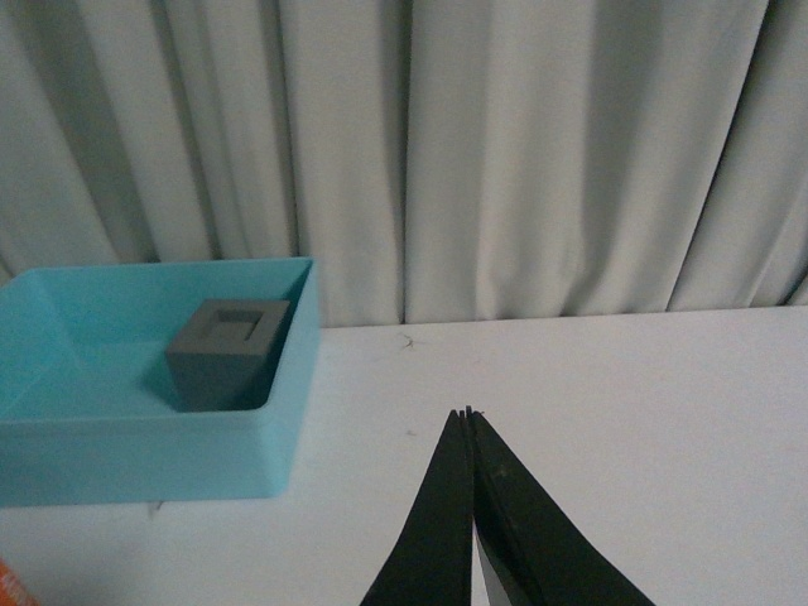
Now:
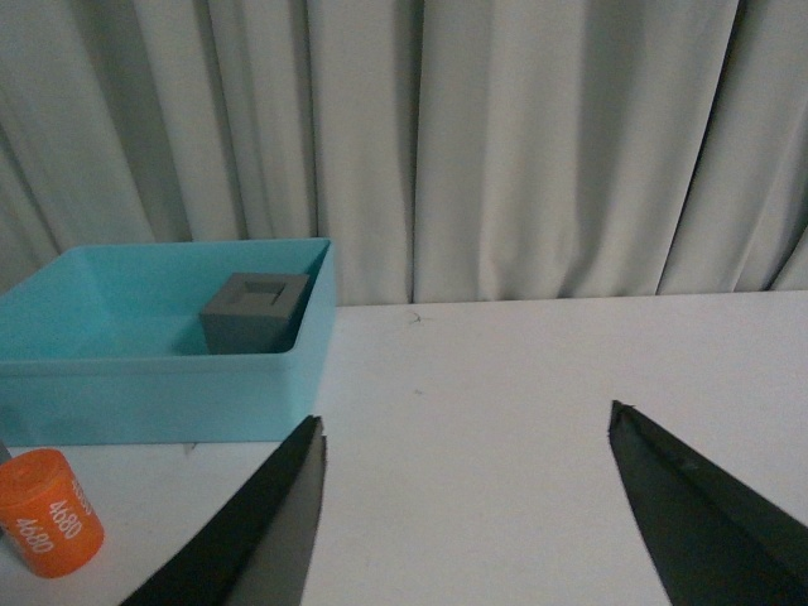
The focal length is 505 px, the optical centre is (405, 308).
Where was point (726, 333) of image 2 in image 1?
[745, 356]
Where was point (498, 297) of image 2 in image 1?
[497, 316]
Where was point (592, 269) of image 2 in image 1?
[599, 285]
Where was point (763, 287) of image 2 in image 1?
[780, 301]
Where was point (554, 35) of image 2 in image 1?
[562, 31]
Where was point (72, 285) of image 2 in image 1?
[25, 314]
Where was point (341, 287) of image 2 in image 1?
[326, 308]
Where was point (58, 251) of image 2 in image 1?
[10, 274]
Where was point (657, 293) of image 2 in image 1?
[667, 309]
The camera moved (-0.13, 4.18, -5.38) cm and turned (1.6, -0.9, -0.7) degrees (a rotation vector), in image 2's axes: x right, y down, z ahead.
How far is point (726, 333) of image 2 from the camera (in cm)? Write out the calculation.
In image 1: (745, 356)
Lens distortion: small
Corrected for the turn = (745, 356) rotated by (-1.6, 0.9, 0.7) degrees = (757, 375)
Disparity in y = 375 - 333 = 42 px
Pixels from centre = 375 - 308 = 67 px
Depth = (focal length × move down - pixels from centre × move ahead) / disparity = (505 × 4.18 - 67 × (-5.38)) / 42 = (2110.9 - (-360.46)) / 42 = 2471.36 / 42 = 58.8 cm
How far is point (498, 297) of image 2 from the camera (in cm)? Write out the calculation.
In image 1: (497, 316)
Lens distortion: small
Corrected for the turn = (497, 316) rotated by (-1.6, 0.9, 0.7) degrees = (505, 331)
Disparity in y = 331 - 297 = 34 px
Pixels from centre = 331 - 308 = 23 px
Depth = (focal length × move down - pixels from centre × move ahead) / disparity = (505 × 4.18 - 23 × (-5.38)) / 34 = (2110.9 - (-123.74)) / 34 = 2234.64 / 34 = 65.7 cm
